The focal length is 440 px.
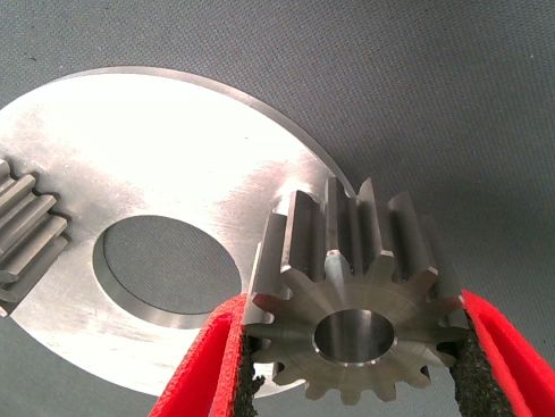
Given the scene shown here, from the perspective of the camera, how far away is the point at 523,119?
11.2 centimetres

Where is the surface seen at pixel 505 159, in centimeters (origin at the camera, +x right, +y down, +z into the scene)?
(6.5, -1.4, 11.9)

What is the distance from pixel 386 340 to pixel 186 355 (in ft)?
0.123

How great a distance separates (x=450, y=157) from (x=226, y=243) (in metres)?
0.073

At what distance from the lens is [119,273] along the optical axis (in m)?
0.165

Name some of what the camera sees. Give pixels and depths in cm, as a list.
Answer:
- planetary gear (353,294): 7.6 cm

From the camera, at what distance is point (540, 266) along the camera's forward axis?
5.38 inches

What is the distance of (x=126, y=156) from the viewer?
5.10 inches

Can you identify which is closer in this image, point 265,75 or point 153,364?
point 265,75

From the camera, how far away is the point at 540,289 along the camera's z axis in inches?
5.57

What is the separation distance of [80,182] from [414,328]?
4.22 inches

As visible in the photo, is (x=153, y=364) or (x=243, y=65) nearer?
(x=243, y=65)

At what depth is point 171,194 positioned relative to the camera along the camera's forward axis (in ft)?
0.440

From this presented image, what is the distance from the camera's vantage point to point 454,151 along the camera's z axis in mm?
120

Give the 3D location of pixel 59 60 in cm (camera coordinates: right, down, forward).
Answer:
(-6.0, -4.0, 12.3)

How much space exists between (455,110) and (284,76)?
4.7 cm

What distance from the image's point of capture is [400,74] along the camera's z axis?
4.36 inches

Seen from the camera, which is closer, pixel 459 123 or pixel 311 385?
pixel 311 385
